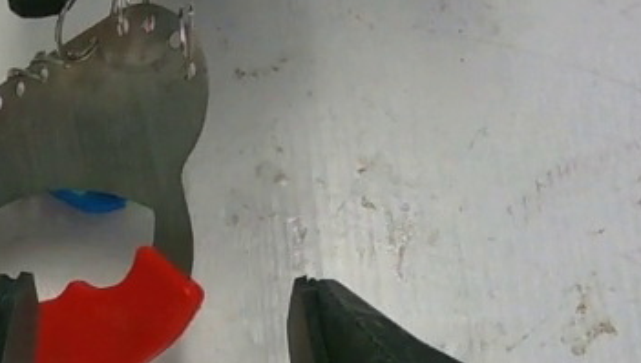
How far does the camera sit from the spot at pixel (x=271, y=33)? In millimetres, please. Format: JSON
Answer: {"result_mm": 284}
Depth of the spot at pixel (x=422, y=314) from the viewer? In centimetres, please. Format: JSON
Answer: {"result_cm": 25.0}
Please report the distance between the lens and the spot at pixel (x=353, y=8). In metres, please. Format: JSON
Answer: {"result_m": 0.290}
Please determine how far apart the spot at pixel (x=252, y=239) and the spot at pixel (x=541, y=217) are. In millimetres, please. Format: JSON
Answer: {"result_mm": 91}
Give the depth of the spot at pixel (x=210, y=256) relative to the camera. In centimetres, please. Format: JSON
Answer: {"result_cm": 25.1}
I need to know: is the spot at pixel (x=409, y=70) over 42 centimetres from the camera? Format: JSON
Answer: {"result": false}
